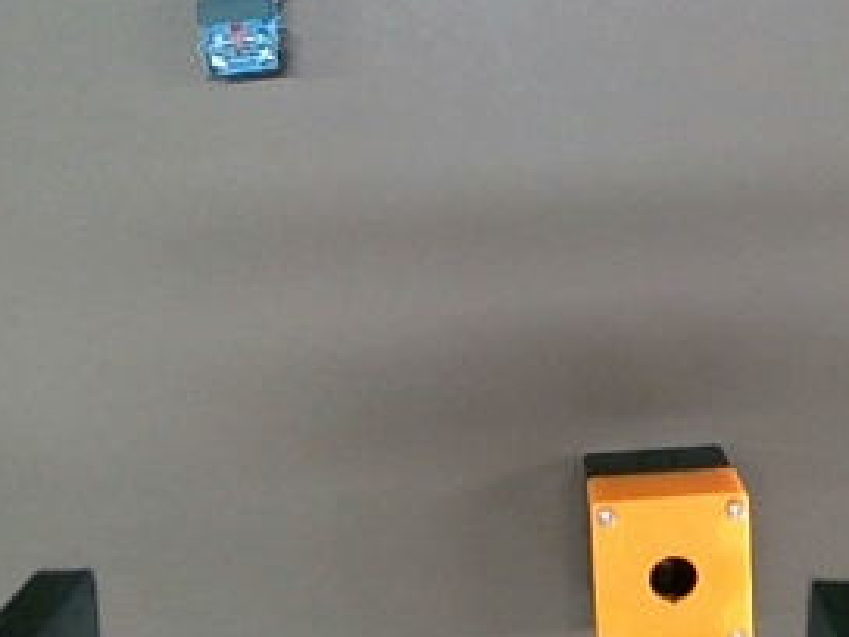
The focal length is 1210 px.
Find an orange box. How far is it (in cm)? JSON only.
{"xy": [666, 510], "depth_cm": 55.5}
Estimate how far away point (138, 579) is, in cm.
60.7
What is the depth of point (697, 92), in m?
0.582
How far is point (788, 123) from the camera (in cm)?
58.6
